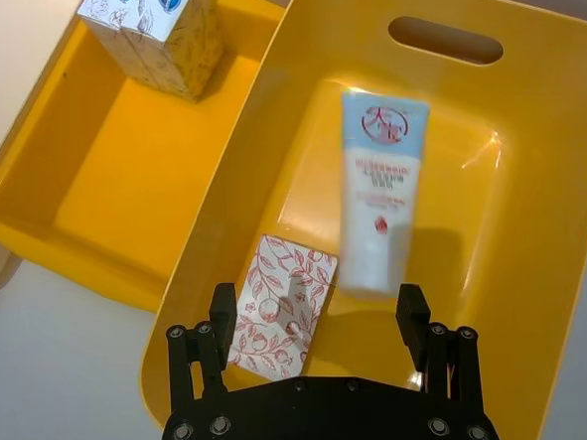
the spot at pixel (457, 373) depth estimate: 0.138 m
spatial distance the spot at pixel (255, 130) to the spot at pixel (29, 309): 0.270 m
distance from the light-blue squeeze tube near (380, 192) to the spot at pixel (457, 373): 0.151 m
the light-blue squeeze tube near (380, 192) z-depth: 0.270 m
the spot at pixel (220, 145) vs the spot at pixel (255, 130) closest: The spot at pixel (255, 130)
less depth (the spot at pixel (29, 309) vs the spot at pixel (201, 238)): The spot at pixel (201, 238)
the spot at pixel (274, 94) depth: 0.268 m
dist the spot at pixel (274, 94) to the spot at pixel (462, 78): 0.150 m
